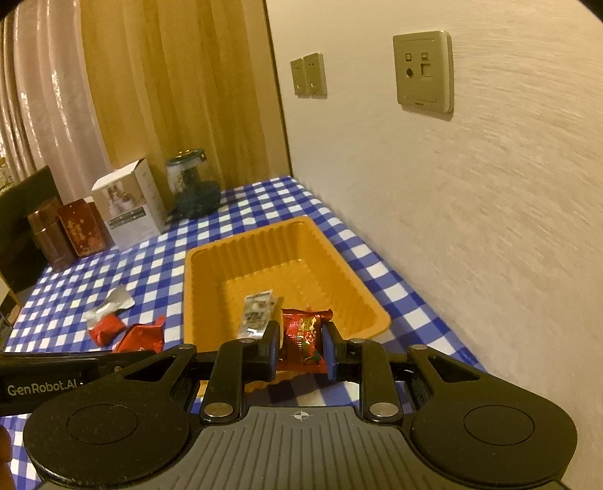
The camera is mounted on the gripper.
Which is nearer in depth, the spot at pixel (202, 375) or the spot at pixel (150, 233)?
the spot at pixel (202, 375)

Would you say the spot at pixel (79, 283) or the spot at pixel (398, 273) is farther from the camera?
the spot at pixel (79, 283)

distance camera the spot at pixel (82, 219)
approx. 0.572 metres

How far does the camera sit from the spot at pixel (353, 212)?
approx. 0.515 metres

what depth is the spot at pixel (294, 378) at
approx. 0.301 metres

